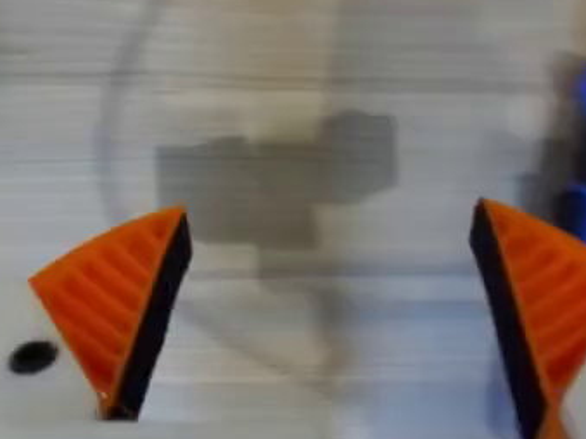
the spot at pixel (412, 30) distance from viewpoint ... 11 inches
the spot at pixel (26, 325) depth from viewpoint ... 6 inches
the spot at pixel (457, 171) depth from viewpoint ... 11 inches
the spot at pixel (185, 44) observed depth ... 11 inches
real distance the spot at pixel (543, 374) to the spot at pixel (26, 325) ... 5 inches
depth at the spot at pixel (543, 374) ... 4 inches
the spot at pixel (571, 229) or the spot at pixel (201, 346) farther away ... the spot at pixel (201, 346)
